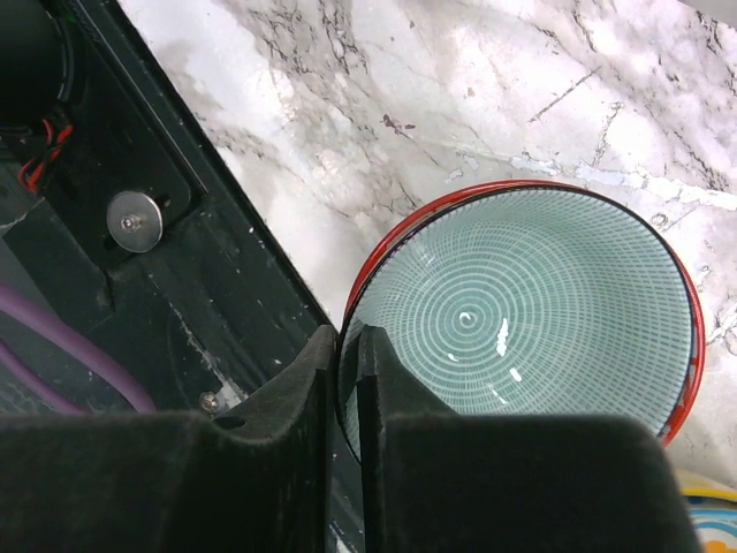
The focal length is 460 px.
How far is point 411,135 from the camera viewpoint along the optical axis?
19.4 centimetres

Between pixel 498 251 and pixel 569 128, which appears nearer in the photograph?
pixel 498 251

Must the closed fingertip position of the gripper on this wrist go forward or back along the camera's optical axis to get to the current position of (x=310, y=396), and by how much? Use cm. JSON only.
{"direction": "back", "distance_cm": 6.1}

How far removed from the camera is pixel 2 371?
260 millimetres

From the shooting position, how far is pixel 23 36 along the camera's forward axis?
0.18m

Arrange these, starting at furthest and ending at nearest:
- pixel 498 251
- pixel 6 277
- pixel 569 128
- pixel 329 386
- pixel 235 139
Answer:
1. pixel 6 277
2. pixel 235 139
3. pixel 569 128
4. pixel 498 251
5. pixel 329 386

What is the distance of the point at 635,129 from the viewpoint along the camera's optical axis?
17.9cm

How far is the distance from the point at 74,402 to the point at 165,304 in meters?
0.09

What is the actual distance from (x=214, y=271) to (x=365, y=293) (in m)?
0.12

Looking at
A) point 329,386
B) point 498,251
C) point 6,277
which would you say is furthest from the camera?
point 6,277

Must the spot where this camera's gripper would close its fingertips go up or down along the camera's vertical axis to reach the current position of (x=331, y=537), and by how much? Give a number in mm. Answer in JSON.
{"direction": "down", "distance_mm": 125}

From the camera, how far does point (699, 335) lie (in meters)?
0.14

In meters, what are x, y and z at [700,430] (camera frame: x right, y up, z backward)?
(0.149, -0.068, -0.202)

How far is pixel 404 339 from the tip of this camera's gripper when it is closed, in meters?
0.02

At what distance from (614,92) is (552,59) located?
0.03 m

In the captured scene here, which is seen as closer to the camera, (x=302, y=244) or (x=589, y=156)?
(x=589, y=156)

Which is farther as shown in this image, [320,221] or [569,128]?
[320,221]

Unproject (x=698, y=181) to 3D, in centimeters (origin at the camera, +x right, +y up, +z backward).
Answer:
(13.1, 3.9, -17.9)

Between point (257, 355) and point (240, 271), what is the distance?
0.04 metres

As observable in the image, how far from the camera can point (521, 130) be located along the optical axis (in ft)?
0.61

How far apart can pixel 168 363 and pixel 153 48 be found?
0.503 ft

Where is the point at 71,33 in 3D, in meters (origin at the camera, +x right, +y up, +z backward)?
(-0.132, 0.108, -0.198)

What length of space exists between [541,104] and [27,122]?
22.9 cm

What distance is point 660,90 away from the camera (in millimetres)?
174

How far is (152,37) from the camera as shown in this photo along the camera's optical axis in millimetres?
203

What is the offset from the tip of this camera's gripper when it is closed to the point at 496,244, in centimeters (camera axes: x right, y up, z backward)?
(5.0, 3.0, -0.5)

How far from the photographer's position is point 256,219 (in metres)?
0.22
